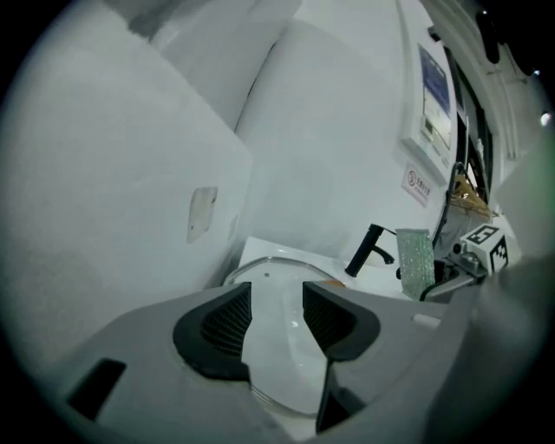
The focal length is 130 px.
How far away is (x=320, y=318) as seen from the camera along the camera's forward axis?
0.220 feet

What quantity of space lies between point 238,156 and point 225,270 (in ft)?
1.000

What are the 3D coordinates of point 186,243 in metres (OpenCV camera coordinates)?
(-0.092, 0.023, 0.116)

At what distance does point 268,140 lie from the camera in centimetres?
34.0

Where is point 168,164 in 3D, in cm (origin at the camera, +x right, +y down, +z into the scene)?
(-6.9, -3.5, 6.5)

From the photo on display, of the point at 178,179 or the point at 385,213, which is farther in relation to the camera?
the point at 385,213

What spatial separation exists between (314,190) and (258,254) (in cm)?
25.2

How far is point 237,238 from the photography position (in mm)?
417

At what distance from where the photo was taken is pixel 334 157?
14.44 inches

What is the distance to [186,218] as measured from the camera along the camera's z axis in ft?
0.346

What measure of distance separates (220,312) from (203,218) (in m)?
0.112

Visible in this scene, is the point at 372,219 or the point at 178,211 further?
the point at 372,219

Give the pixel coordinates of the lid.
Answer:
(277, 350)

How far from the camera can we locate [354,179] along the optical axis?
39.3 cm

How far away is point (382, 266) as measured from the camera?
1.685 feet

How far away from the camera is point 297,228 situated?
0.429 metres

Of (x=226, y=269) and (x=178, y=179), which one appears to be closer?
(x=178, y=179)

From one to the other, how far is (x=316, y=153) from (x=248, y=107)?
9.67 inches
